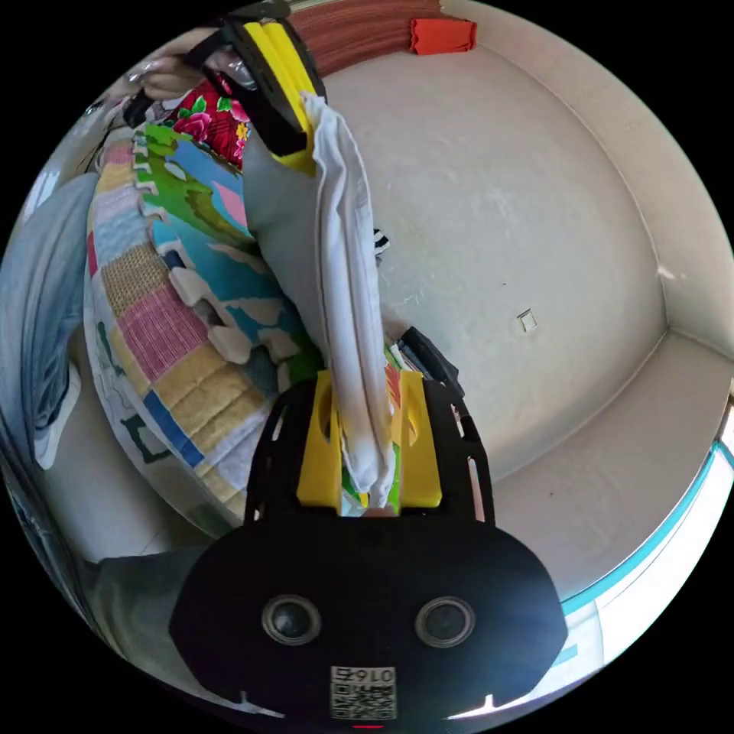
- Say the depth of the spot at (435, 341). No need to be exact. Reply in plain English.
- The distance between the lens and the spot at (435, 341) is 141 cm.
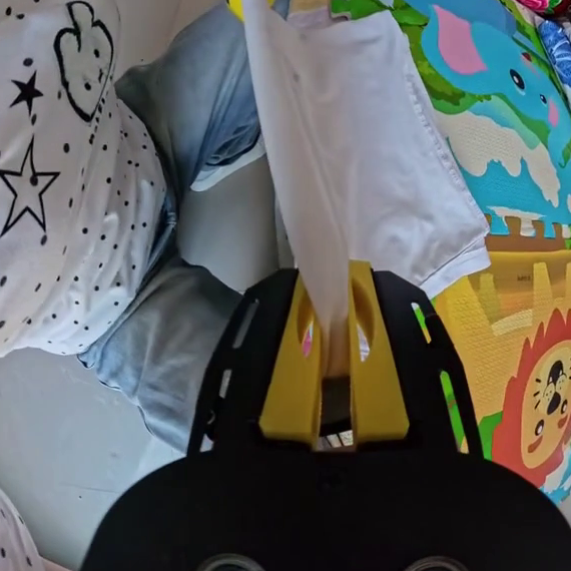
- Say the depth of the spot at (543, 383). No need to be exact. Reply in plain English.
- The distance between the lens and the spot at (543, 383) is 41 cm.
